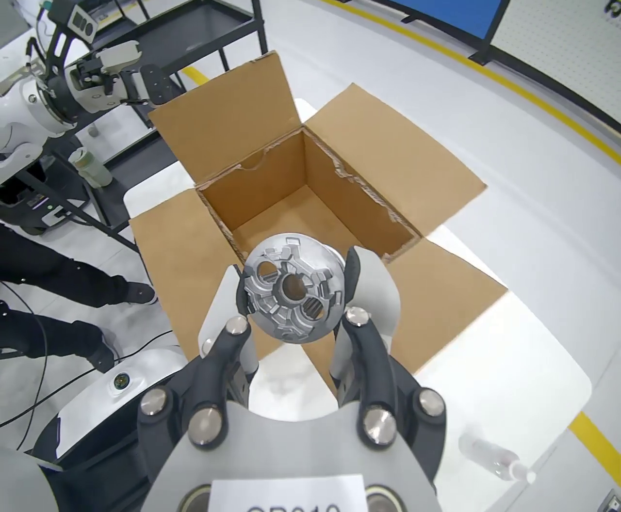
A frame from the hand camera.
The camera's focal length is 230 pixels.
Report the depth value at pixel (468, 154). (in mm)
I'd say 1338 millimetres.
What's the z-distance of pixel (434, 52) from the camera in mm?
Roughly 1701 millimetres from the viewpoint.
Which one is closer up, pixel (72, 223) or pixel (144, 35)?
I'd say pixel (144, 35).
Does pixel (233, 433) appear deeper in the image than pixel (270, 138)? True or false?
false
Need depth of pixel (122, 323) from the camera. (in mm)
1120 millimetres or so.
